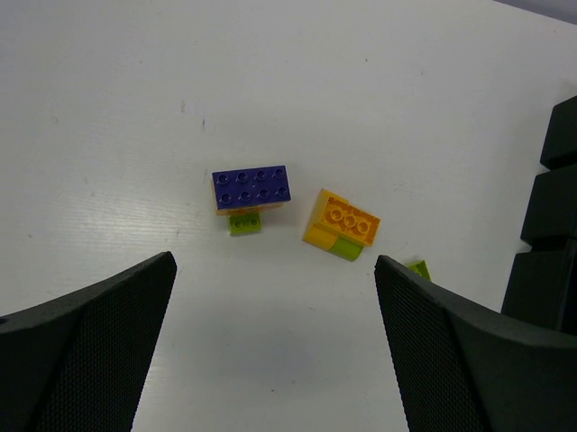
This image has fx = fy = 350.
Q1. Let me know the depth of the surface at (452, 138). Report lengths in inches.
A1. 18.1

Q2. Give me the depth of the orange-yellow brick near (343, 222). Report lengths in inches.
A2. 14.3

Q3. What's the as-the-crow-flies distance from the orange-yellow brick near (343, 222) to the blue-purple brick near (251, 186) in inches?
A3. 4.5

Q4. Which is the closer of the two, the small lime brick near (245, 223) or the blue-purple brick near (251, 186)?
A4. blue-purple brick

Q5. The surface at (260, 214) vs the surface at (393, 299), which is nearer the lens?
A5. surface at (393, 299)

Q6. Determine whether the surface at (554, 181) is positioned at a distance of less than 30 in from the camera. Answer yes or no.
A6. yes

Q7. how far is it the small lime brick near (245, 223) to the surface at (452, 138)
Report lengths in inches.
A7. 11.8

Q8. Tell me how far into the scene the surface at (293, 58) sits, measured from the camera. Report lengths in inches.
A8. 16.4

